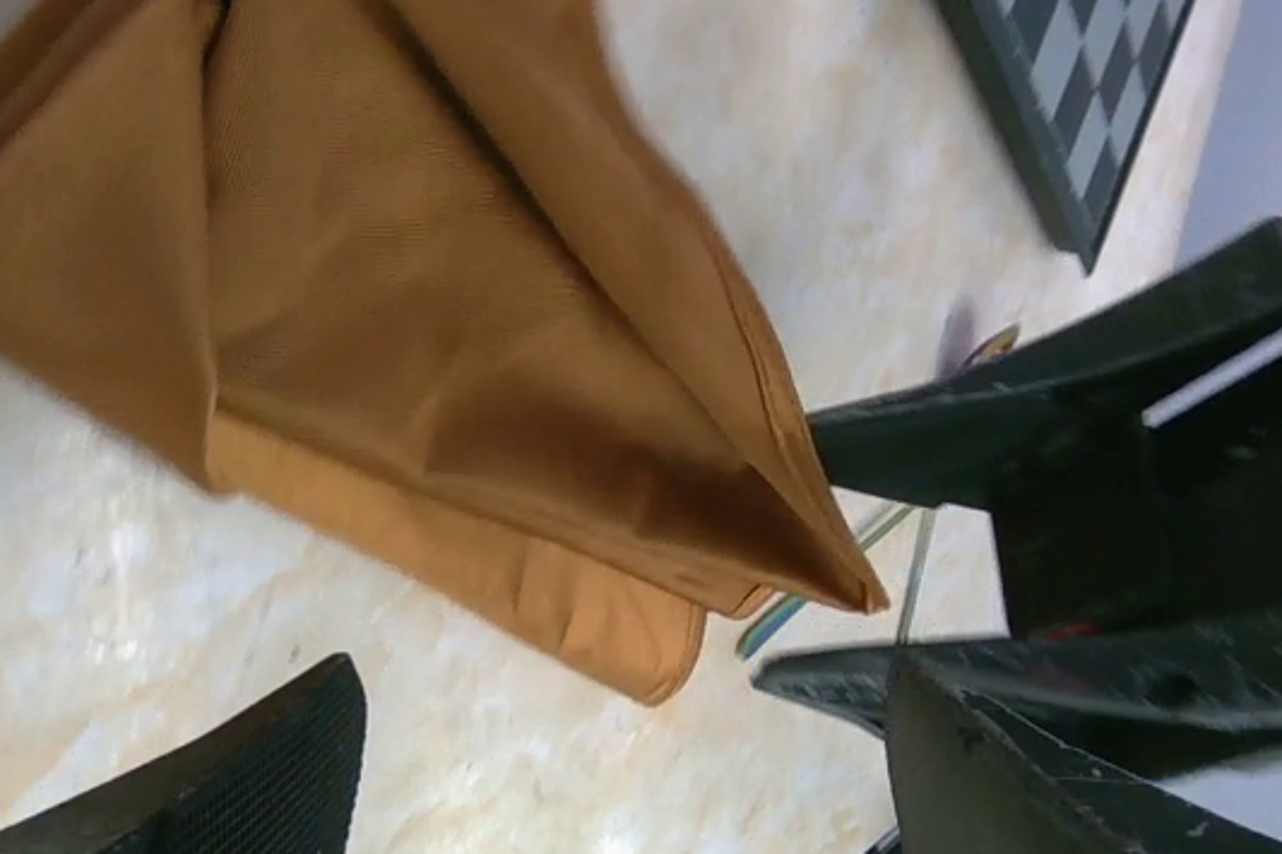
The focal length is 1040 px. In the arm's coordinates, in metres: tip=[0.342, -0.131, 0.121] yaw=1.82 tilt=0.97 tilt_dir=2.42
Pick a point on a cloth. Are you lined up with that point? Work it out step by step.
Cloth: pixel (287, 198)
Where the gripper would land if it went straight down: (227, 517)
Gap right in the image ≈ 0.015 m
Gap up in the image ≈ 0.062 m
Image right, in the arm's axes = (cos(yaw), sin(yaw)) = (cos(1.82), sin(1.82)) = (-0.247, 0.969)
Image up, in the arm's axes = (-sin(yaw), cos(yaw)) = (-0.969, -0.247)
Move = gap right × image right + gap up × image up = 0.015 × (-0.247, 0.969) + 0.062 × (-0.969, -0.247) = (-0.064, -0.001) m
Target = tip + move = (0.342, -0.131) + (-0.064, -0.001) = (0.278, -0.132) m
Distance to move = √((-0.064)² + (-0.001)²) = 0.064 m
Lined up (within 0.02 m)? 0.064 ≥ 0.02, so no
